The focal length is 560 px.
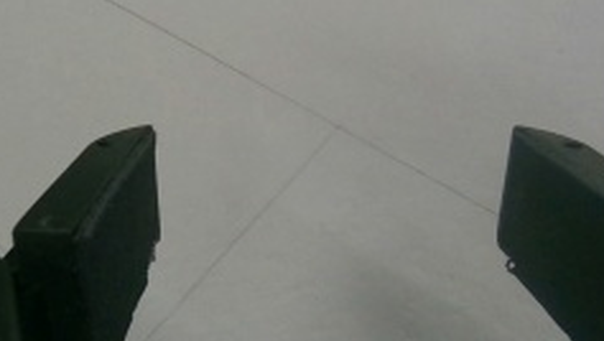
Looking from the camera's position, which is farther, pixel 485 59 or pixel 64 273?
pixel 485 59

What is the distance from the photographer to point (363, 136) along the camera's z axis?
171 mm

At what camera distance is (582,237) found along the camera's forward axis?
77 millimetres

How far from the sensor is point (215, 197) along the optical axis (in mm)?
166

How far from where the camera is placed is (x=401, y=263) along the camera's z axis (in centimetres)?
14.9

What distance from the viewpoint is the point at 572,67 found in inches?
6.92

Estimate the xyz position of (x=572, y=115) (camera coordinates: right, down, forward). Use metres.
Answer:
(0.080, -0.016, 0.166)

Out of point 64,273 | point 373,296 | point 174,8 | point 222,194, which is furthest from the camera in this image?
point 174,8

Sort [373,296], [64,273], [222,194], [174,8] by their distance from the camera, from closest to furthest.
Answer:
[64,273] < [373,296] < [222,194] < [174,8]

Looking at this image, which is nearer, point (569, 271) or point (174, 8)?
point (569, 271)

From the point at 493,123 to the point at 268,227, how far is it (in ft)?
0.243

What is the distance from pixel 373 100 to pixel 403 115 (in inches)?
0.45

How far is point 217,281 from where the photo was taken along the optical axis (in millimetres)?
152

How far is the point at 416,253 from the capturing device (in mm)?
150

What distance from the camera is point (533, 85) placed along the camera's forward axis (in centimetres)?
17.4

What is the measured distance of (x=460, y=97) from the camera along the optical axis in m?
0.174

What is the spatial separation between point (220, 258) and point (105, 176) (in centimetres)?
8.0

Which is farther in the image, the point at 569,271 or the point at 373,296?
the point at 373,296

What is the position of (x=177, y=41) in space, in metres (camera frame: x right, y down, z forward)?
(-0.047, -0.048, 0.202)

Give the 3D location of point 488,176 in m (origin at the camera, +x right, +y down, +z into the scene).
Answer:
(0.052, 0.002, 0.159)

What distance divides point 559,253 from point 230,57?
13.9cm

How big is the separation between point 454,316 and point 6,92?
171 mm

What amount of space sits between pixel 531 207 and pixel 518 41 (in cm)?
11.3
